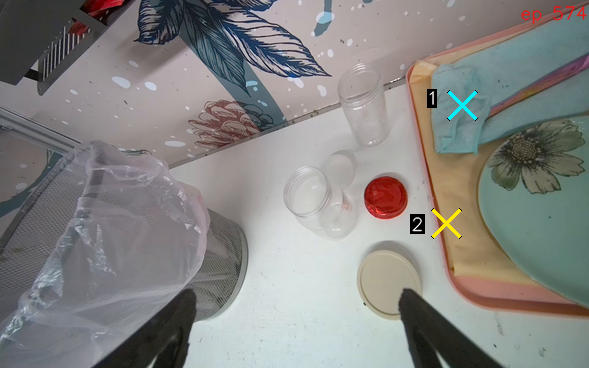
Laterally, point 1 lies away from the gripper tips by 10 in right.
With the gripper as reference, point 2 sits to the right.
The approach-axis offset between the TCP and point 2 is 6 in.
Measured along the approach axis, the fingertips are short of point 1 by 11 in.
